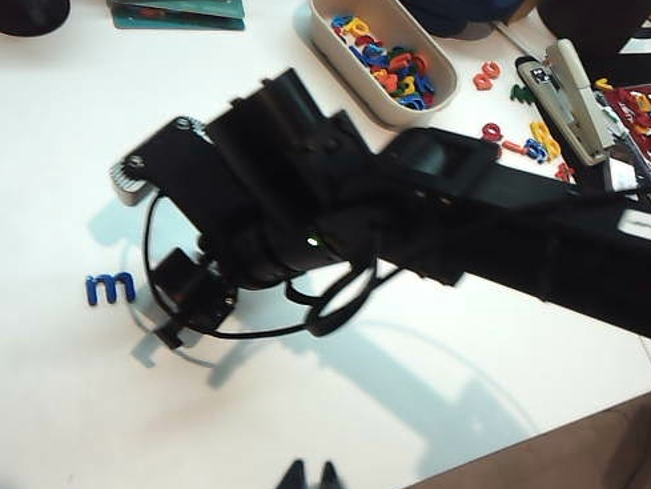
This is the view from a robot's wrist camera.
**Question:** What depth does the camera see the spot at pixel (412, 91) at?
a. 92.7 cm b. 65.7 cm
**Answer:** b

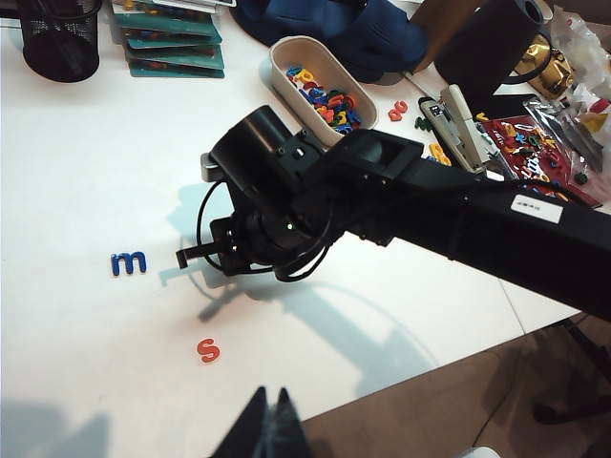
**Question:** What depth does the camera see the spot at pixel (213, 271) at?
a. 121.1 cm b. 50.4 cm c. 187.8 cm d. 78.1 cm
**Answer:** b

